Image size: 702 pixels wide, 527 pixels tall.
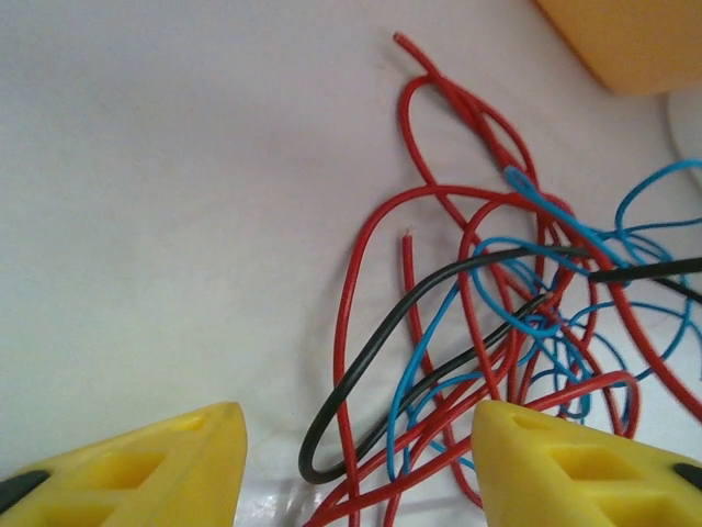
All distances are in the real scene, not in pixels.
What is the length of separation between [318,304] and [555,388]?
0.119m

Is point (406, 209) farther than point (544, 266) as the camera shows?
No

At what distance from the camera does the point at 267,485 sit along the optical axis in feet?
0.374

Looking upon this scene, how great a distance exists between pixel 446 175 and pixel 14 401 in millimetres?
134

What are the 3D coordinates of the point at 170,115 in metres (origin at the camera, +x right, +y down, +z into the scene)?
(-0.043, -0.035, 0.101)

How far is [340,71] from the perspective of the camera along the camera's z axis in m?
0.127

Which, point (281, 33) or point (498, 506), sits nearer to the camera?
point (498, 506)

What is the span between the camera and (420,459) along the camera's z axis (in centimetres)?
13.9

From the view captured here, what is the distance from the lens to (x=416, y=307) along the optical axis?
140 mm

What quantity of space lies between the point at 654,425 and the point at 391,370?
197mm

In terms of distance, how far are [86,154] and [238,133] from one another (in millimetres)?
35

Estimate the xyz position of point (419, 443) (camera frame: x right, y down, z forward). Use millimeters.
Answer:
(21, 55, 131)

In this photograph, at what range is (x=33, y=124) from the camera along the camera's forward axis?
87 millimetres

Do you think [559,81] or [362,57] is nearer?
[362,57]

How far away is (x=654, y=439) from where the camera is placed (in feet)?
0.791

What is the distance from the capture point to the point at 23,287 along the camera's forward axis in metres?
0.086

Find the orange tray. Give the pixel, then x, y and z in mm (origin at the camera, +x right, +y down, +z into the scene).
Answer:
(637, 38), at (113, -88, 168)

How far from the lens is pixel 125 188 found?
0.096 m
